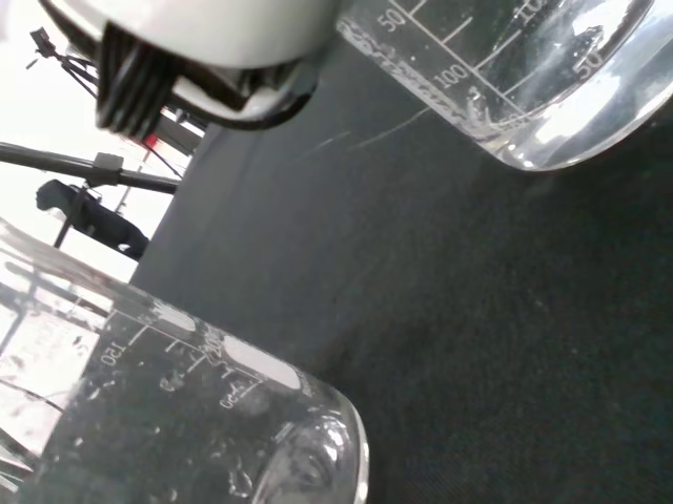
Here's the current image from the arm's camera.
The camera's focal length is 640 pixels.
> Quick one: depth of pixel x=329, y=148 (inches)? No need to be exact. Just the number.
12
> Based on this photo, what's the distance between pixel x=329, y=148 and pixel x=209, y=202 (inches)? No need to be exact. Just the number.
9
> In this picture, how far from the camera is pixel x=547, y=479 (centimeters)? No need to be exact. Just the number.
11
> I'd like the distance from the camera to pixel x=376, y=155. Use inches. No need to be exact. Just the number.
10
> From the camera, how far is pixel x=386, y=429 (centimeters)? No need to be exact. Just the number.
15
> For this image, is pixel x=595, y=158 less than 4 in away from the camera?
No.
